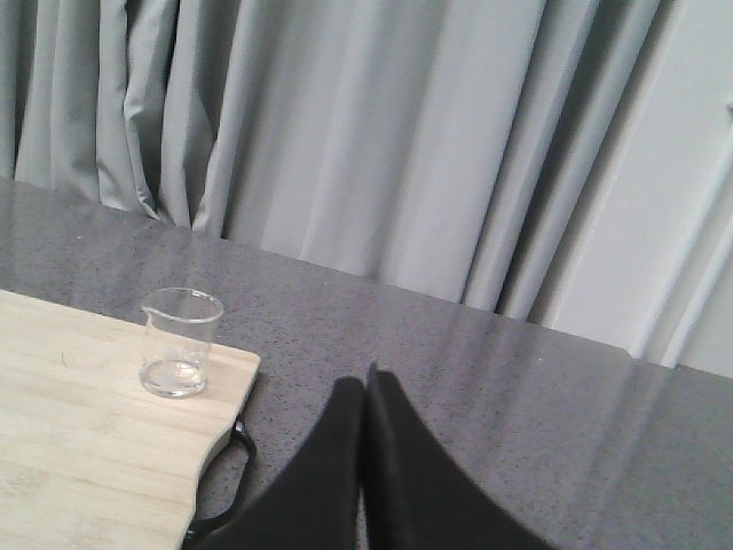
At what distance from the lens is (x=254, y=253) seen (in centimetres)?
74.7

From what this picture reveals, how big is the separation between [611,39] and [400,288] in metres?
0.404

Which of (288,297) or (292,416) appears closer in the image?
(292,416)

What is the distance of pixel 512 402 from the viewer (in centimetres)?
54.7

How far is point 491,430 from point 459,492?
44.1 cm

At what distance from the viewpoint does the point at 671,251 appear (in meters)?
0.741

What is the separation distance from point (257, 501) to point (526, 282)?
745 mm

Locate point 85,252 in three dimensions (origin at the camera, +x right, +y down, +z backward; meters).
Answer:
(-0.307, -0.011, -0.608)

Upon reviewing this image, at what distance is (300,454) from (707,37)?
767 millimetres

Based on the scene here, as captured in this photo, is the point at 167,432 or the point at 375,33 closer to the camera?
the point at 167,432

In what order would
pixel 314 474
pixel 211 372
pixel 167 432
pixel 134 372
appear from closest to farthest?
pixel 314 474, pixel 167 432, pixel 134 372, pixel 211 372

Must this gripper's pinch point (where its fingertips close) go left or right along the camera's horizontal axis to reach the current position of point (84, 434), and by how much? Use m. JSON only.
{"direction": "left", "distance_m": 0.166}

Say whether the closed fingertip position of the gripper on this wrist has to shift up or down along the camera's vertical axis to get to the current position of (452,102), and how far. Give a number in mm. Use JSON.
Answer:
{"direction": "up", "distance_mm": 235}

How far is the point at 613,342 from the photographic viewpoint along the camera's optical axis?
31.01 inches

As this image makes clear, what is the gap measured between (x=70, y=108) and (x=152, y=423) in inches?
21.12

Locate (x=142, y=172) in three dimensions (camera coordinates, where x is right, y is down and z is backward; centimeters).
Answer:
(-30.0, -11.9, -74.3)

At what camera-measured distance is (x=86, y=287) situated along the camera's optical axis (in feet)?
1.760

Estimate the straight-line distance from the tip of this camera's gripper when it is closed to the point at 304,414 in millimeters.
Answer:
333

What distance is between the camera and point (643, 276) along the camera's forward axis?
755 mm

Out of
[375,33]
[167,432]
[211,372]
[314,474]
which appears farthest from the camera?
[375,33]

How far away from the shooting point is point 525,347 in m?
0.693

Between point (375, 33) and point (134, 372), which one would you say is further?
point (375, 33)

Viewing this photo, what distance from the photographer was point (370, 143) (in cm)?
73.0

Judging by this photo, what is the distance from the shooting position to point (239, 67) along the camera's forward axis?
2.292 feet

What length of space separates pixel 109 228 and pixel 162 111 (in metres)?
0.164

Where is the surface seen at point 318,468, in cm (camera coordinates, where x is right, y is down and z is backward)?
(-0.7, 2.9, -7.9)

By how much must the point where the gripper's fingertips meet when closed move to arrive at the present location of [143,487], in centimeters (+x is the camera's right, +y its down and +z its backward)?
(-12.1, 8.7, -18.3)
